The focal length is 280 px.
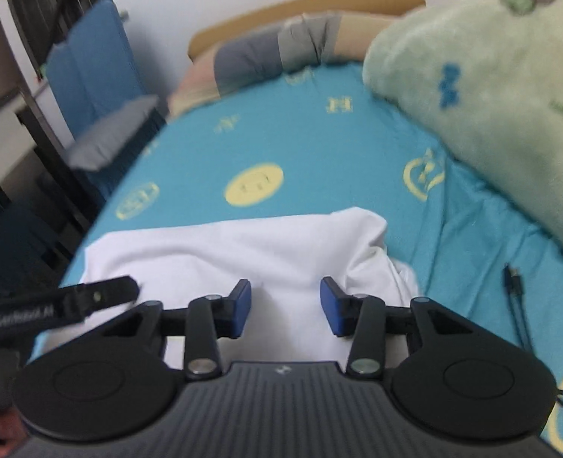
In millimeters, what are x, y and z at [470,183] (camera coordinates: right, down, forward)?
(197, -46, 240)

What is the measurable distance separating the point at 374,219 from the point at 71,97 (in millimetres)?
1522

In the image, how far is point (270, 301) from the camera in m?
0.154

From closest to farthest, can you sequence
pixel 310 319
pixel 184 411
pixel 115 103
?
pixel 184 411 < pixel 310 319 < pixel 115 103

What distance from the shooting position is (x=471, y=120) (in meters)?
0.209

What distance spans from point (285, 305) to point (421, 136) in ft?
0.879

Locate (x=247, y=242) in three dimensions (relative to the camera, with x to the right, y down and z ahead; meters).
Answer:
(-0.021, 0.008, 0.176)

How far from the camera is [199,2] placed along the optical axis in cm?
77.6

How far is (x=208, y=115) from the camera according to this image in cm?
54.4

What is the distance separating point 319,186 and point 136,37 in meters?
1.217

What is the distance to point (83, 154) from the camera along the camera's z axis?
0.680 metres

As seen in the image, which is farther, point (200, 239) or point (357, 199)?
point (357, 199)

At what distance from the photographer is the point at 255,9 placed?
78.9 centimetres

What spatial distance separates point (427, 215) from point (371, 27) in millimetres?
516

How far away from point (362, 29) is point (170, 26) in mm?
840

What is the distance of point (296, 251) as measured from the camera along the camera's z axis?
161 mm

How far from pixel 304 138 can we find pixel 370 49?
167 millimetres

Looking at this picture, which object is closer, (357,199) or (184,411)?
(184,411)

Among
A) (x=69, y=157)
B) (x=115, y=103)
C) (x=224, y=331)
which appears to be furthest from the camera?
(x=115, y=103)

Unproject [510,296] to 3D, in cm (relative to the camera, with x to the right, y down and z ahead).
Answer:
(17.7, 5.4, 15.8)

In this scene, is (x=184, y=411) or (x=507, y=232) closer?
(x=184, y=411)

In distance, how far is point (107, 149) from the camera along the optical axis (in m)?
0.713

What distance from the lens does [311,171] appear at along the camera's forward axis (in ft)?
0.998
